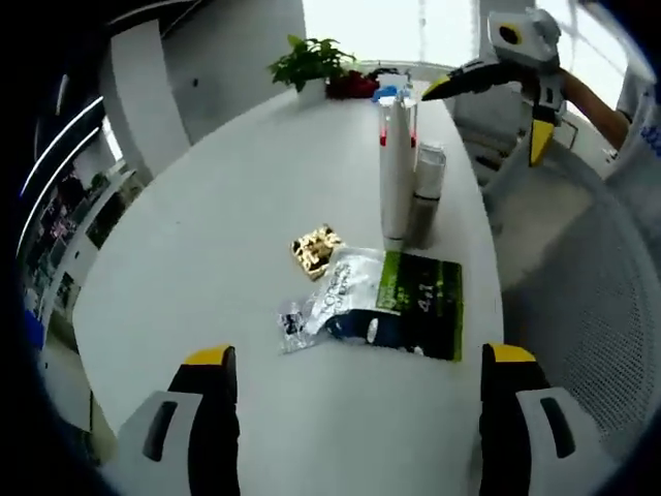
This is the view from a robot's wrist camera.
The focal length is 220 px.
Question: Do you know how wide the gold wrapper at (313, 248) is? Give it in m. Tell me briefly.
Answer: The gold wrapper at (313, 248) is approximately 0.064 meters in width.

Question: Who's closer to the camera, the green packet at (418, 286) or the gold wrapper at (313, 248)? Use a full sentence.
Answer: Of the green packet at (418, 286) and the gold wrapper at (313, 248), the shallower in depth is the green packet.

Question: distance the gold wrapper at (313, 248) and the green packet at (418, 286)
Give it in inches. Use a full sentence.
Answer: The distance separating the gold wrapper at (313, 248) and the green packet at (418, 286) is roughly 5.4 inches.

